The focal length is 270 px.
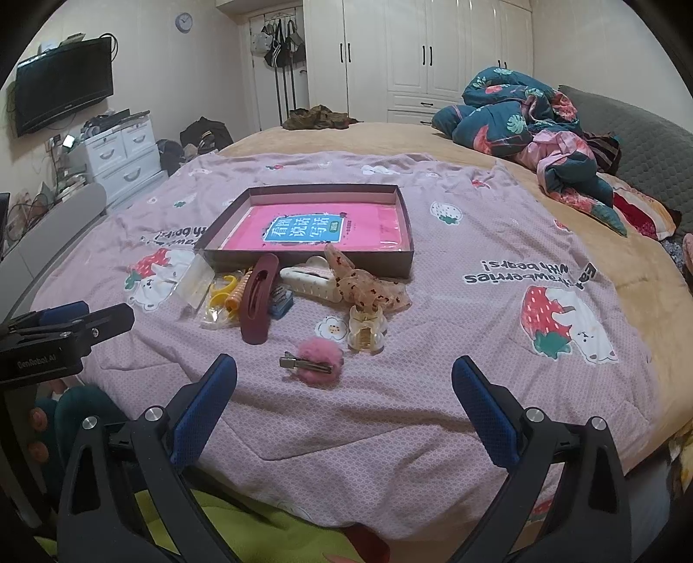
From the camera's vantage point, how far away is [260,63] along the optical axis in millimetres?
2353

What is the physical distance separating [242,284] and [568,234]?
0.56 metres

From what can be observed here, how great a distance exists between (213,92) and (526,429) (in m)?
3.25

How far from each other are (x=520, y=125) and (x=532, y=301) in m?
0.95

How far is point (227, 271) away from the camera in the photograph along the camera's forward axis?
1.140 ft

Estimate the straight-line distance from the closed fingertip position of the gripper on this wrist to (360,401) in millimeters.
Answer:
90

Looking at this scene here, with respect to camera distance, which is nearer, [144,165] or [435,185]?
[435,185]

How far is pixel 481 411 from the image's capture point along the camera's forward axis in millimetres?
78

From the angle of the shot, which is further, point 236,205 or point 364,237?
point 236,205

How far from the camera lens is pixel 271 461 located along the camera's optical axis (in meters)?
0.17

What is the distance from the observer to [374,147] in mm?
913

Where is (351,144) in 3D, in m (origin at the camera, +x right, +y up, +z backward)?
(0.027, 0.550, -0.944)

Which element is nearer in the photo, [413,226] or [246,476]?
[246,476]

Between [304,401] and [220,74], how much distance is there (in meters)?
3.34

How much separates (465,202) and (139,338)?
582mm

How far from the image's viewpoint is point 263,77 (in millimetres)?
2498

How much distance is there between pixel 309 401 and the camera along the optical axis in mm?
200

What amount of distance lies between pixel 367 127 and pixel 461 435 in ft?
5.12

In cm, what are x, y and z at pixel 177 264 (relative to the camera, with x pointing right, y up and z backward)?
(-26.5, 3.1, -36.4)

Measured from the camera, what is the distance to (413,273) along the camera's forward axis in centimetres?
33.3

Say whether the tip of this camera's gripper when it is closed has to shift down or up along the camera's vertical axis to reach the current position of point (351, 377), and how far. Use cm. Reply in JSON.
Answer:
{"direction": "down", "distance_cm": 4.4}

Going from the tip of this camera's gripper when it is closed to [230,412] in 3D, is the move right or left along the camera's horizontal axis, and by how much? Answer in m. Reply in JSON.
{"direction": "left", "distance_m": 0.101}

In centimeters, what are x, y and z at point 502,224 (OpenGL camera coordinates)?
(28.0, 10.6, -40.3)

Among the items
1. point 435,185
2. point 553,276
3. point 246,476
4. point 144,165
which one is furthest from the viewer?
point 144,165

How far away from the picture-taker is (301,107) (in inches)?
108.71

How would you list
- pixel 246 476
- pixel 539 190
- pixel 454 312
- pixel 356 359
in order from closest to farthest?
pixel 246 476 < pixel 356 359 < pixel 454 312 < pixel 539 190

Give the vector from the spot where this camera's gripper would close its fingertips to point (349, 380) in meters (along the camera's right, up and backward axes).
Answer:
(0.003, -0.046, -0.089)
